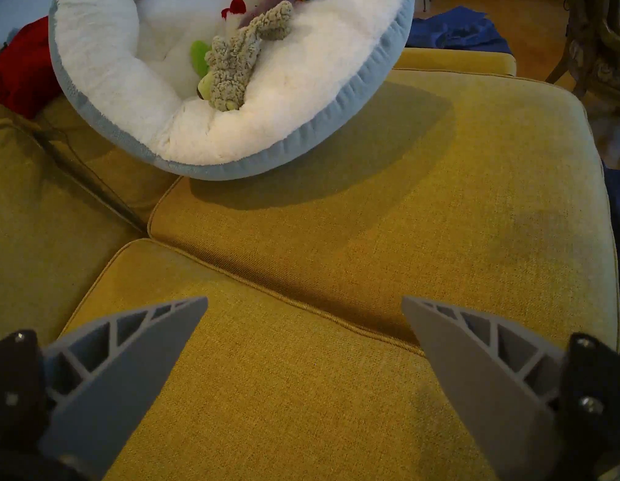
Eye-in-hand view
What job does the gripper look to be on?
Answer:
Unclear, possibly picking up soft toys
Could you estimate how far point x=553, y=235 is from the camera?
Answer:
12.7 in
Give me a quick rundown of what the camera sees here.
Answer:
A yellow-mustard couch fills most of the view, with a round pet bed, white inside and blue-grey outside, resting on it near the top. Some soft toys lie in the bed, and red and blue fabric shows near the edges. Two grey gripper fingers reach in from the lower left and right.
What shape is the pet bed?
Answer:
It's round, with a raised padded rim.
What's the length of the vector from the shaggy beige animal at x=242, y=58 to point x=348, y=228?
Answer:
9.3 in
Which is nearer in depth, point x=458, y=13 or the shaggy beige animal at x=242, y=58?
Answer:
The shaggy beige animal at x=242, y=58
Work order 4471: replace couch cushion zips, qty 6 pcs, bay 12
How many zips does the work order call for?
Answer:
6 pcs
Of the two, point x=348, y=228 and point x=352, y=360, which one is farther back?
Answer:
Point x=348, y=228
